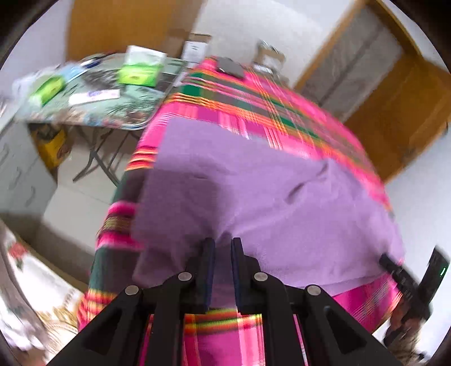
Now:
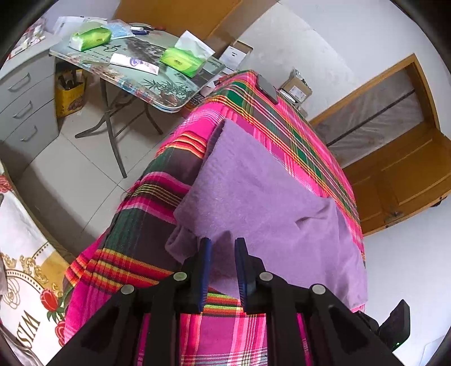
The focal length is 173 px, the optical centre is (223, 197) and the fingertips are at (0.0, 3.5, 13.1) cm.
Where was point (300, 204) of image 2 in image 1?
[291, 175]
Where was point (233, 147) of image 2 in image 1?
[184, 143]
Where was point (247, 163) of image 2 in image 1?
[207, 154]
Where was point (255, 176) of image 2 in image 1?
[221, 164]
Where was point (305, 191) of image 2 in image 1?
[296, 158]
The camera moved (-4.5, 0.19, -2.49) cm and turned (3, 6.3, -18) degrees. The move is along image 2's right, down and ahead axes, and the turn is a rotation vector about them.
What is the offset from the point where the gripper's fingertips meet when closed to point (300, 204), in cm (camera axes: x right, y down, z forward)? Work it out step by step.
Match in image 1: (291, 175)
Lens distortion: small
Corrected for the turn = (291, 175) rotated by (-3, -6.3, 18) degrees = (272, 203)
Parallax in x = 272 − 300 = -28 px
Pixels from centre = 272 − 223 = 49 px
Depth = (focal length × move right − pixels from centre × move ahead) / parallax = (173 × (-4.5) − 49 × (-2.49)) / (-28) = (-778.5 − (-122.01)) / (-28) = -656.49 / (-28) = 23.4 cm
Right of the camera ≈ 11.2 cm
Down from the camera ≈ 1.1 cm
Offset = (right, down, depth) − fingertips = (11.2, 1.1, 23.4) − (0.0, 3.5, 13.1) = (11.2, -2.4, 10.3) cm
Between the fingers? no
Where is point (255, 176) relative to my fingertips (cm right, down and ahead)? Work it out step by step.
Match in image 1: (221, 164)
Lens distortion: small
Corrected for the turn = (221, 164) rotated by (-3, -6.3, 18) degrees = (211, 171)
Parallax in x = 211 − 255 = -44 px
Pixels from centre = 211 − 223 = -12 px
Depth = (focal length × move right − pixels from centre × move ahead) / parallax = (173 × (-4.5) − (-12) × (-2.49)) / (-44) = (-778.5 − 29.88) / (-44) = -808.38 / (-44) = 18.4 cm
Right of the camera = (x − centre x) × depth / focal length = (255 − 223) × 18.4 / 173 = 3.4 cm
Down from the camera = (y − centre y) × depth / focal length = (176 − 197) × 18.4 / 173 = -2.2 cm
Offset = (right, down, depth) − fingertips = (3.4, -2.2, 18.4) − (0.0, 3.5, 13.1) = (3.4, -5.7, 5.3) cm
Between the fingers? no
